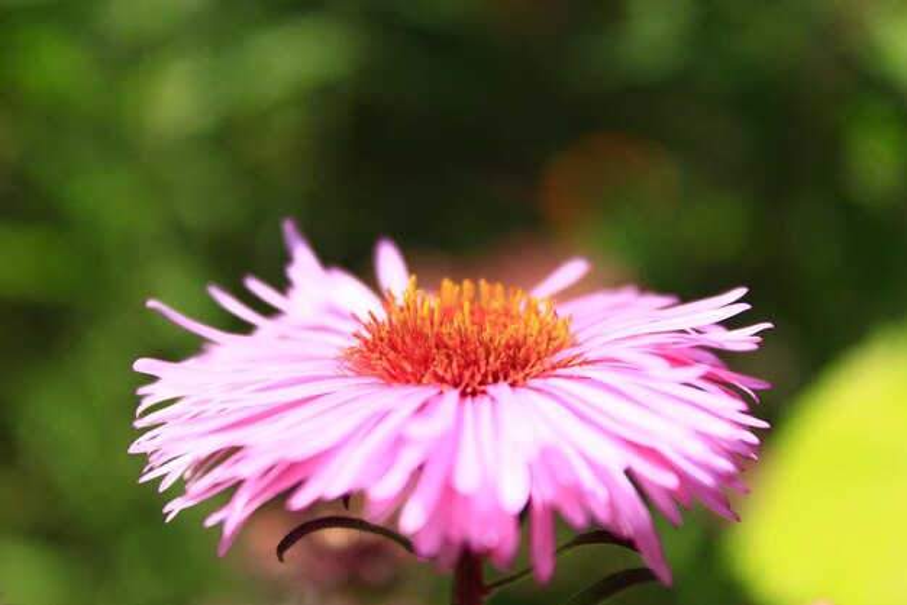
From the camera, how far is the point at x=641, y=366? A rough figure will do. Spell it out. thirteen centimetres
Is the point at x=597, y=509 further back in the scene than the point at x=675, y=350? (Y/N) N
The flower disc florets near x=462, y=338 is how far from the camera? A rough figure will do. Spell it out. fourteen centimetres
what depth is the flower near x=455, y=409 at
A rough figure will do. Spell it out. thirteen centimetres
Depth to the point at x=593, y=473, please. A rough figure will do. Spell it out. twelve centimetres
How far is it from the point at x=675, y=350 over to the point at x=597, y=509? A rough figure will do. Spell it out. three centimetres
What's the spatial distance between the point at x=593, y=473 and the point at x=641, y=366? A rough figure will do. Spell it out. two centimetres
